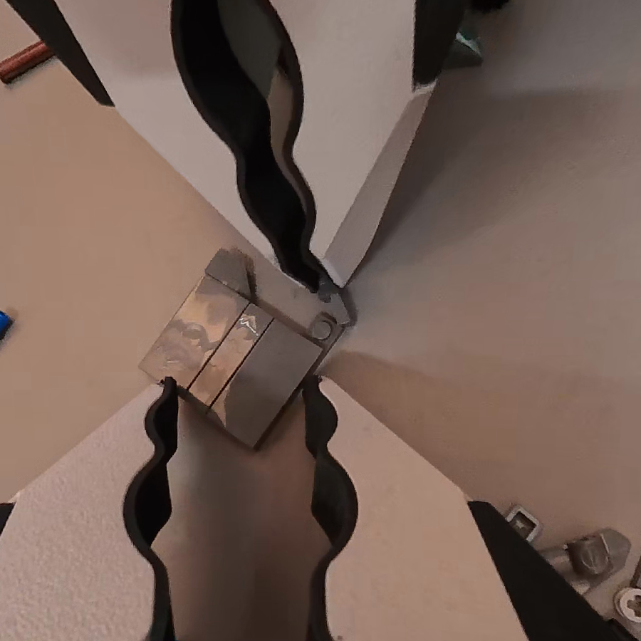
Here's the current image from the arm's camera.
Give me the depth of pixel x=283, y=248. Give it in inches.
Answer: Somewhere near 5.5 inches.
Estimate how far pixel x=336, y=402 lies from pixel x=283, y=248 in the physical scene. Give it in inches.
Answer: It comes to 1.6 inches.
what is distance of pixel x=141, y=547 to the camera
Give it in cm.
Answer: About 7.8 centimeters from the camera.
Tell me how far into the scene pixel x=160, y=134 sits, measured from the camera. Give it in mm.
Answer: It's roughly 120 millimeters from the lens.
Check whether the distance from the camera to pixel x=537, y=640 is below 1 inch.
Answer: no
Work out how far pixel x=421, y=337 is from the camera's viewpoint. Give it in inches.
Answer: Estimated at 6.2 inches.
